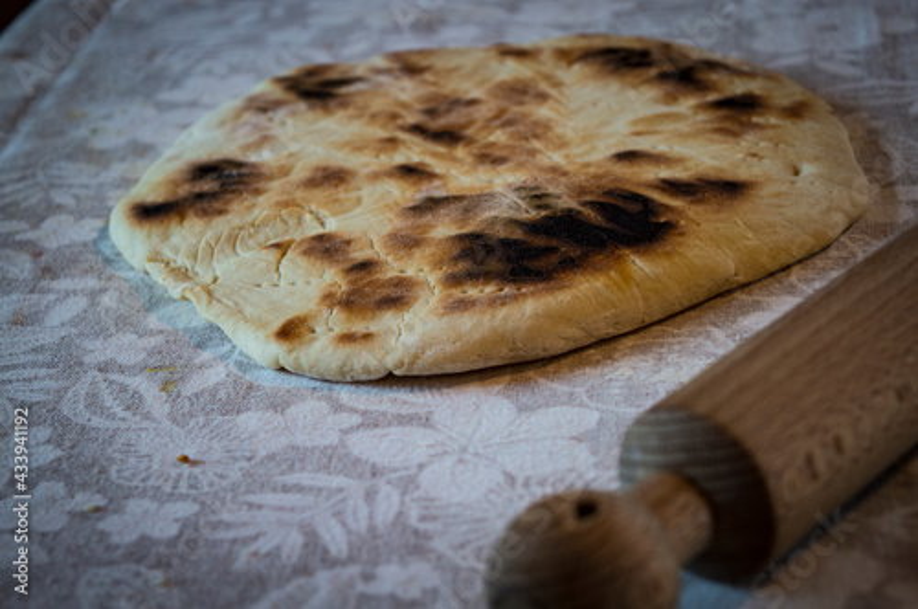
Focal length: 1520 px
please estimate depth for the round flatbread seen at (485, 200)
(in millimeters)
482 millimeters
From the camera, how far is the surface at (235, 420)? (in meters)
0.434 meters
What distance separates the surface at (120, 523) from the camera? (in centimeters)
40.3 centimeters
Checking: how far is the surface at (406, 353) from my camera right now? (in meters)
0.431 meters
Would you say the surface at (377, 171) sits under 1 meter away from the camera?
Yes
